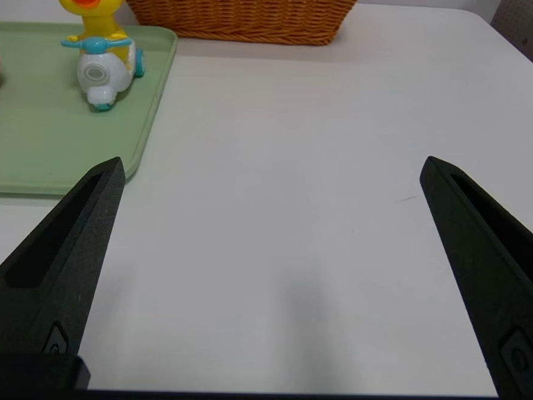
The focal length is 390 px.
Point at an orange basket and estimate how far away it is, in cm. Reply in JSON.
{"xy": [284, 5], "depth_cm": 40.6}
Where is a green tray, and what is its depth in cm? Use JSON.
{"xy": [17, 142], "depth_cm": 29.7}
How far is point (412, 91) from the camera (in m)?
0.380
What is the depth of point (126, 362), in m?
0.182
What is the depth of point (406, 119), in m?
0.341
